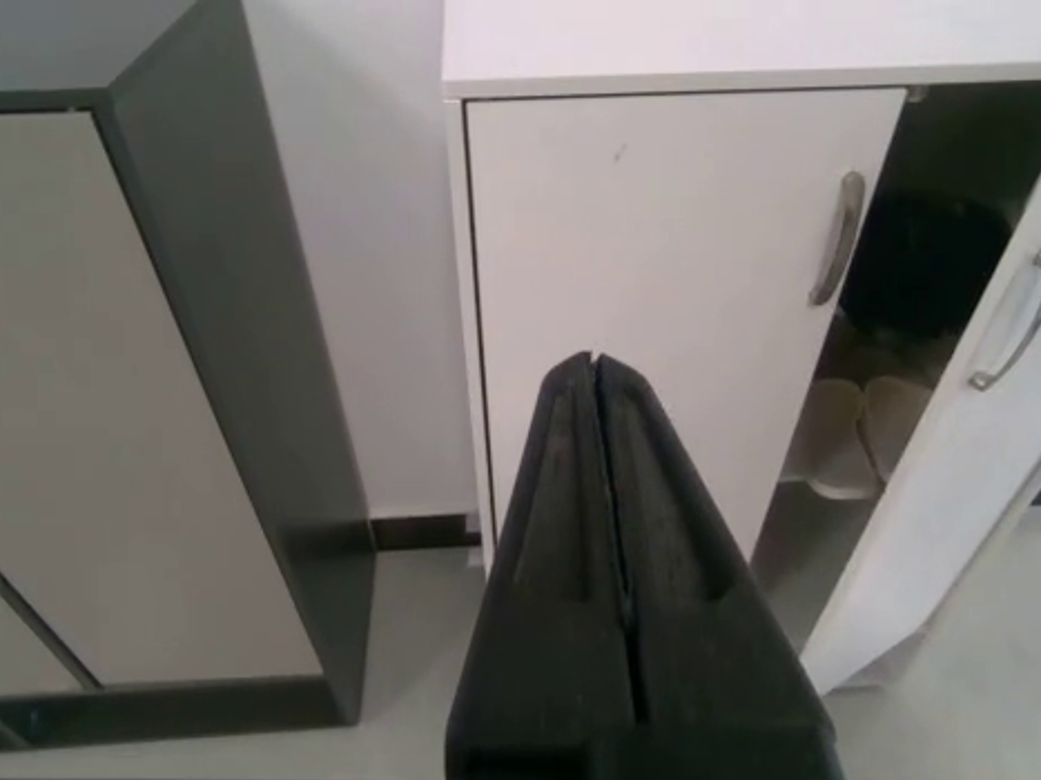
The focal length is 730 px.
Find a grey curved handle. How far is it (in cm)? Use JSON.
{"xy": [852, 186], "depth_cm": 41.4}
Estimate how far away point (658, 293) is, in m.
0.458
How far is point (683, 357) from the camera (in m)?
0.495
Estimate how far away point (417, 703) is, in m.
0.869
